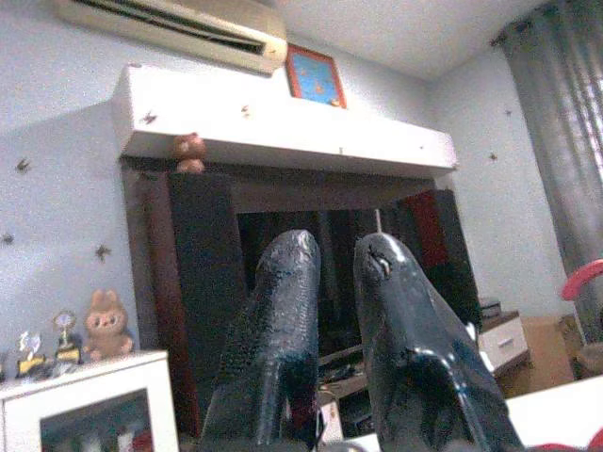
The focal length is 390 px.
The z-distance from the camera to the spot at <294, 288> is 71 millimetres.
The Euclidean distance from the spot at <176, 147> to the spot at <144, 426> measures 868 millimetres.
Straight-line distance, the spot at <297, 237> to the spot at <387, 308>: 26 millimetres.
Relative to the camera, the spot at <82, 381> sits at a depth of 962 millimetres.
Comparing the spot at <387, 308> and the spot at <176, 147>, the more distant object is the spot at <176, 147>.
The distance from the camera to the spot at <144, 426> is 1029 millimetres.
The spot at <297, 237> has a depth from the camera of 86 millimetres.
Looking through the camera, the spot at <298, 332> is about 63 millimetres away.
